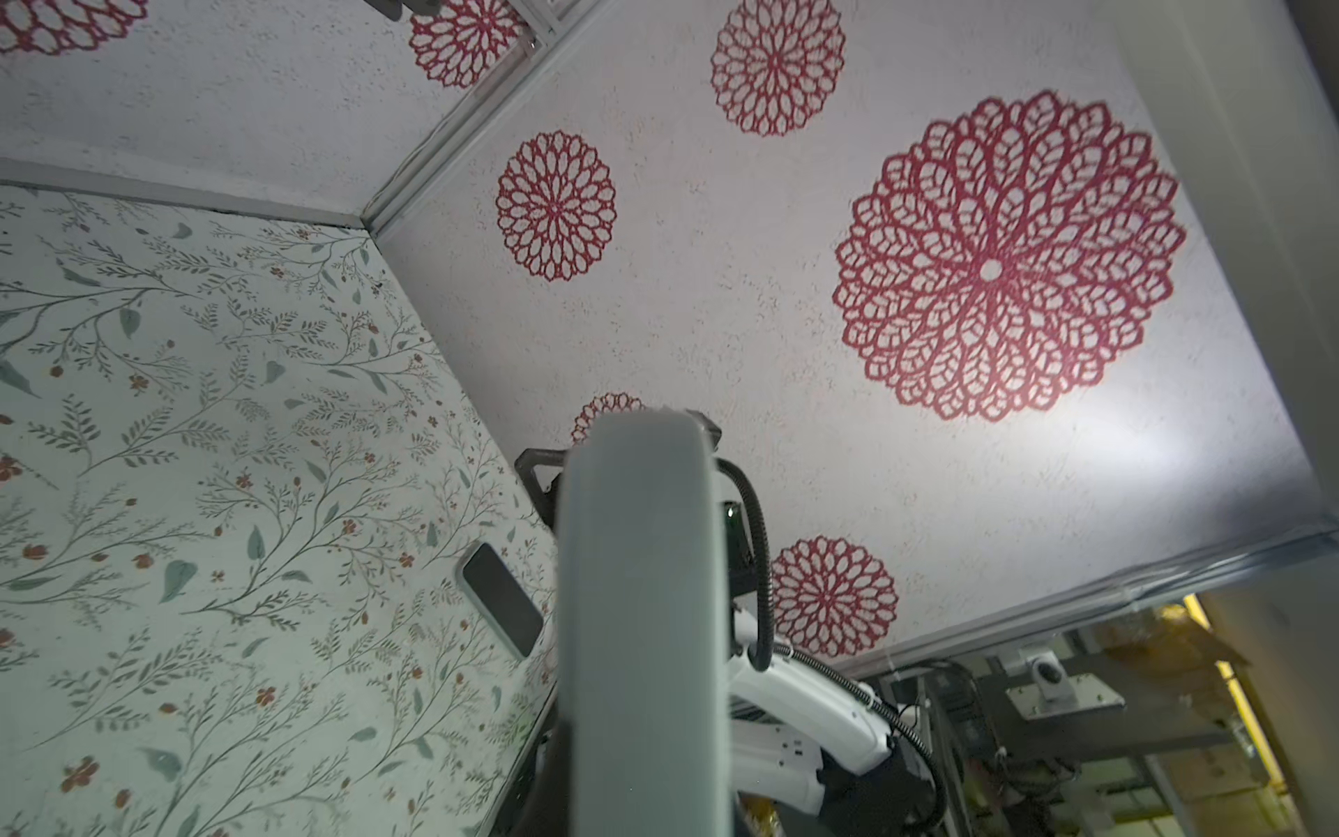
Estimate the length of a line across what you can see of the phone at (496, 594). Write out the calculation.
Real size ~ 15.4 cm
Edges: (466, 553), (534, 645)
Size in the image = sqrt((534 - 466)**2 + (645 - 553)**2) = 114 px
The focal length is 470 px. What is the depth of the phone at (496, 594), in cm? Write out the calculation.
Depth = focal length * real size / size in the image = 470 * 15.4 / 114 = 63.5 cm
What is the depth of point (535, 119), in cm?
72.3
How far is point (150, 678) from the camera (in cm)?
34.1
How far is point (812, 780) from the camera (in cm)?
47.4
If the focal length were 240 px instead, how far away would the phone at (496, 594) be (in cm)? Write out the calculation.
Depth = focal length * real size / size in the image = 240 * 15.4 / 114 = 32.4 cm
